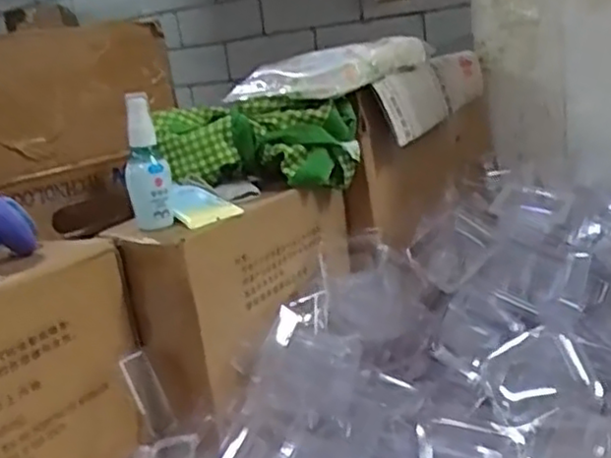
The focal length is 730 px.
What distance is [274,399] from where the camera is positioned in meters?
0.633

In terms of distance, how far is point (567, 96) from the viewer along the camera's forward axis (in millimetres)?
1015

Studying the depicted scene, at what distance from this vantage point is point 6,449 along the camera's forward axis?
548 mm

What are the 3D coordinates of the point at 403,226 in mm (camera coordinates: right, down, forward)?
(120, -3, 883)

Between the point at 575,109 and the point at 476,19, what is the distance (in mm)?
200

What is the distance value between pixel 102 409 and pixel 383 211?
1.281 feet

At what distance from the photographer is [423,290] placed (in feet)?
2.428

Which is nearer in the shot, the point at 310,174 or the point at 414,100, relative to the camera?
the point at 310,174

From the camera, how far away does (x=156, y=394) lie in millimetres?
630

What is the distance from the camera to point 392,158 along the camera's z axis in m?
0.874

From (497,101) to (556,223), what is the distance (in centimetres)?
41.2

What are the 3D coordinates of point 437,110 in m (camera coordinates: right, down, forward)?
(0.163, -0.147, 0.900)

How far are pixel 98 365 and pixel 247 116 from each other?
11.95 inches

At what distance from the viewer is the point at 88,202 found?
2.789ft

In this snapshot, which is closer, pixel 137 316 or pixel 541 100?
pixel 137 316

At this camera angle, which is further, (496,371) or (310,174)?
(310,174)

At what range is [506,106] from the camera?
3.532 ft

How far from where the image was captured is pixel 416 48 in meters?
0.858

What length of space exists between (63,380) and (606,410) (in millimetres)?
475

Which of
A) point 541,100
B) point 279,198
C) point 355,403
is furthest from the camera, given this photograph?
point 541,100

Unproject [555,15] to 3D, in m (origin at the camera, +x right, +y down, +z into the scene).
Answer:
(0.338, -0.289, 0.981)

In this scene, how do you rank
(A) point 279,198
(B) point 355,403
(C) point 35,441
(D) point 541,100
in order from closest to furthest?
1. (C) point 35,441
2. (B) point 355,403
3. (A) point 279,198
4. (D) point 541,100

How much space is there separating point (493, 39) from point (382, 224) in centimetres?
39.5
